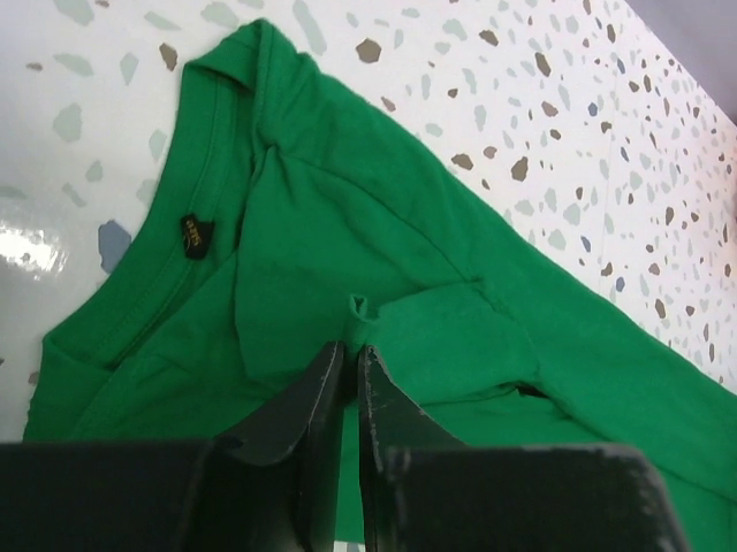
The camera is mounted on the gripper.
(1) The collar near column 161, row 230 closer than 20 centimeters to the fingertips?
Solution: Yes
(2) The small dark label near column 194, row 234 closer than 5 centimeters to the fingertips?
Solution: No
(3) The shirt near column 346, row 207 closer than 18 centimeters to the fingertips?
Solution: Yes
